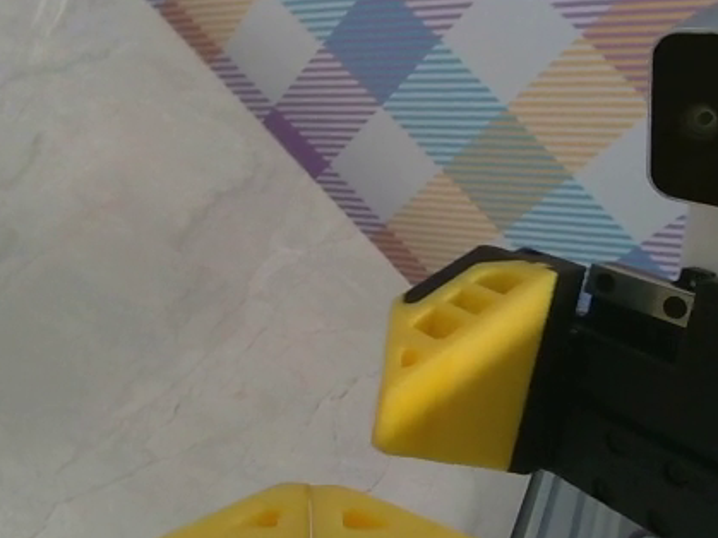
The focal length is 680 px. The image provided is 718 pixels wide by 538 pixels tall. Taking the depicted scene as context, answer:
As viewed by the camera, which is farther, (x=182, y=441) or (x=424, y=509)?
(x=424, y=509)

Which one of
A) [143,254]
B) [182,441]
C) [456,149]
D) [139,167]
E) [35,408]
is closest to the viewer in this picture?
[35,408]

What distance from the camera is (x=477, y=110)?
25.52 inches

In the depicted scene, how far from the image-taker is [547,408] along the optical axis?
0.193m

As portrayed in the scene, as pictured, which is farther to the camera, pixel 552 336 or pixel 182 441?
pixel 182 441

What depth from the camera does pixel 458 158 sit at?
2.204 feet

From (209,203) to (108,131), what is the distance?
0.319ft

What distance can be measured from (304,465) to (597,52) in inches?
16.66

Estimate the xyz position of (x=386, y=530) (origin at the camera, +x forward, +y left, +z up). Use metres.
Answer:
(0.077, -0.003, -0.030)

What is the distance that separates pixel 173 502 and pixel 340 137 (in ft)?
1.466

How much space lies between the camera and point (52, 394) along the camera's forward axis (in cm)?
35.9

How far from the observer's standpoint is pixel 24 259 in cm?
39.9

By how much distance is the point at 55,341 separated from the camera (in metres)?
0.379

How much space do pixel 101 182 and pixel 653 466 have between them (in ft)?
1.362

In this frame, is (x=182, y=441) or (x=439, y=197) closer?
(x=182, y=441)

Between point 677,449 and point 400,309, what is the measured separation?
0.259 ft

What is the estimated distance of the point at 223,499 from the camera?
0.390 metres

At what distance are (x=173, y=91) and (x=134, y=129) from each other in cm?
8.3

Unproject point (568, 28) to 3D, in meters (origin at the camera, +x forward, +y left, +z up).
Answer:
(0.593, -0.180, 0.208)

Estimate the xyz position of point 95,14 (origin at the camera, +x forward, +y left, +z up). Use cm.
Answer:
(59.9, 24.2, 23.4)

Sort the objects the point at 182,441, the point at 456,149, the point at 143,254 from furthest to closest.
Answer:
the point at 456,149 > the point at 143,254 > the point at 182,441

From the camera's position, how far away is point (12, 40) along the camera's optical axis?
50.6 centimetres

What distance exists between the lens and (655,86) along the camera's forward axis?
0.162 m
